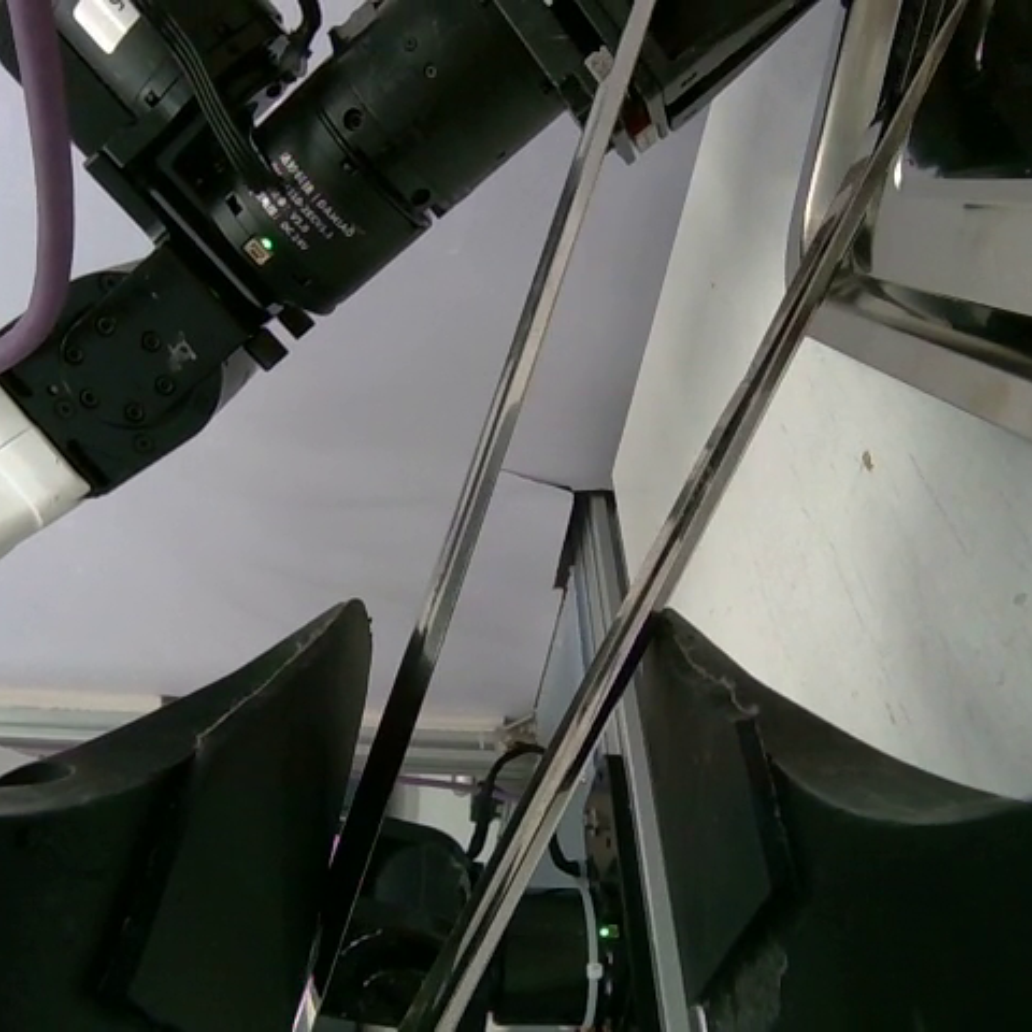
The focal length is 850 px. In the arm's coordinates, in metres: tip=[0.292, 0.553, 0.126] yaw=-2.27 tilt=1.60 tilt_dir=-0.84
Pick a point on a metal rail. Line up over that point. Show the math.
Metal rail: pixel (585, 732)
Going straight down, the gripper lands at: (1025, 686)
Offset right in the picture ≈ 0.002 m
Offset up in the picture ≈ -0.023 m
Picture right, in the arm's axes = (cos(yaw), sin(yaw)) = (cos(-2.27), sin(-2.27)) = (-0.644, -0.765)
Picture up, in the arm's axes = (-sin(yaw), cos(yaw)) = (0.765, -0.644)
Move = offset right × picture right + offset up × picture up = 0.002 × (-0.644, -0.765) + (-0.023) × (0.765, -0.644) = (-0.019, 0.013) m
Target = tip + move = (0.292, 0.553) + (-0.019, 0.013) = (0.273, 0.566) m
Length of the move = √((-0.019)² + 0.013²) = 0.023 m
Lined up before moving (within 0.02 m)? 0.023 ≥ 0.02, so no
